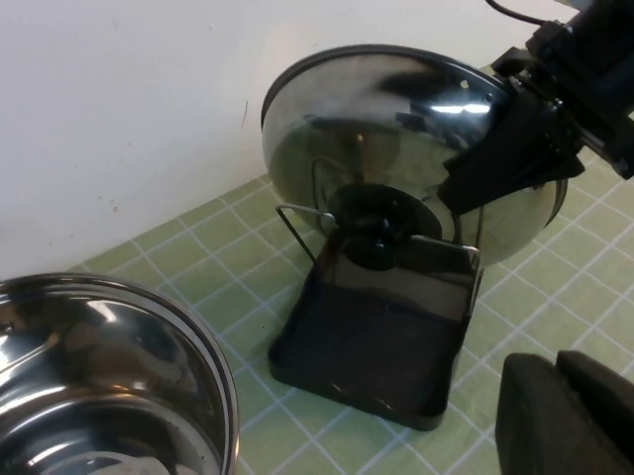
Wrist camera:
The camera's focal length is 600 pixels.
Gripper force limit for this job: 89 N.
<question>Not the pixel distance, the real one: how far is the lid @ (396, 119) from the point @ (376, 341)? A rough figure will do.</question>
<answer>approx. 232 mm</answer>
<question>distance camera the point @ (376, 341)
A rough figure will do.</question>
<answer>approx. 531 mm</answer>
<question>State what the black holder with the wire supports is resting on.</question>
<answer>The black holder is resting on the green tiled surface.</answer>
<question>distance camera pixel (394, 131)
A rough figure will do.</question>
<answer>approx. 370 mm</answer>
<question>Give me the range from the camera to the lid @ (396, 119). A rough figure will do.</question>
<answer>approx. 366 mm</answer>
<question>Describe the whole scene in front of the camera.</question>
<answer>A round glass lid with a dark knob leans upright in a black holder with wire supports. A shiny metal bowl or pot is partly visible at the left, and dark gripper parts reach in from the right. Everything sits on a green tiled surface in front of a plain white wall.</answer>
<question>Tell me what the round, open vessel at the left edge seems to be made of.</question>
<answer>Shiny metal, likely stainless steel</answer>
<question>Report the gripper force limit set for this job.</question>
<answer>89 N</answer>
